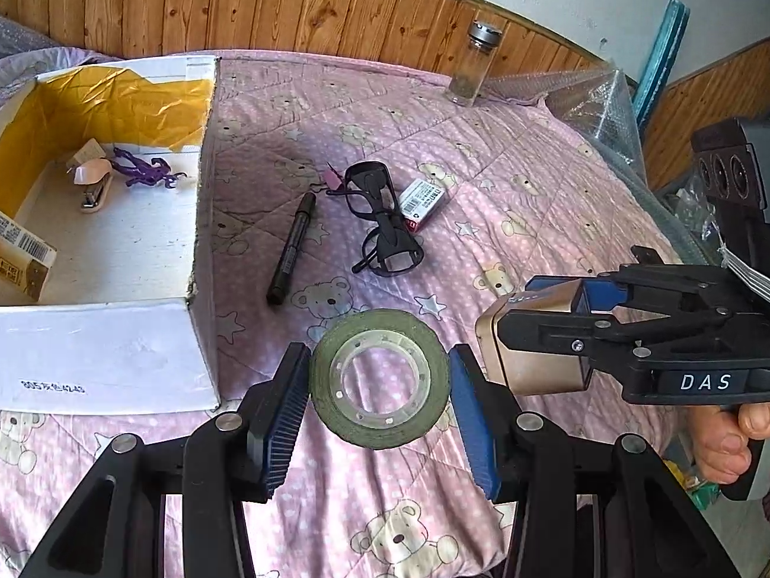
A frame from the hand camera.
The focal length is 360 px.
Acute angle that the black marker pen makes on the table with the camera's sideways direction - 85°
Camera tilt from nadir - 41°
